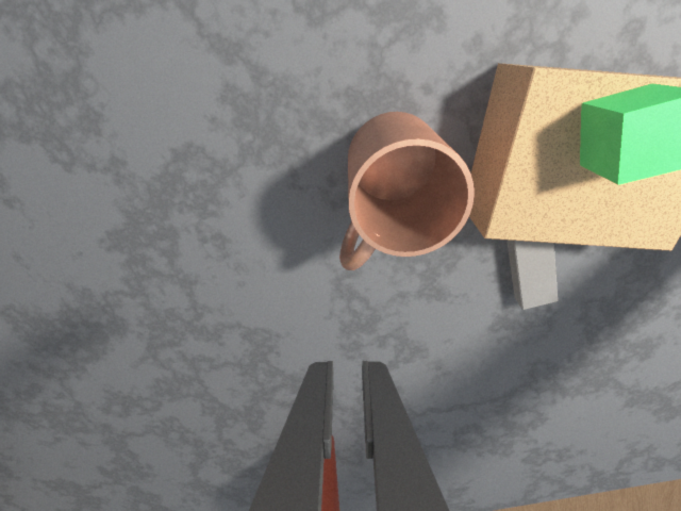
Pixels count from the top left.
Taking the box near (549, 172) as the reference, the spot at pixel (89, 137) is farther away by 5 centimetres.
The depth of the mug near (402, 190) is 28 centimetres.
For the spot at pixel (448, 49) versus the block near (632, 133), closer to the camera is the block near (632, 133).
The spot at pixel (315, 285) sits 33 centimetres from the camera.
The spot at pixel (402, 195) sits 29 centimetres from the camera.
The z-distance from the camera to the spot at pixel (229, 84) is 25 centimetres.
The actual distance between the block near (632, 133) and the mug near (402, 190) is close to 14 centimetres.
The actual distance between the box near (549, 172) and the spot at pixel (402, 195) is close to 10 centimetres.
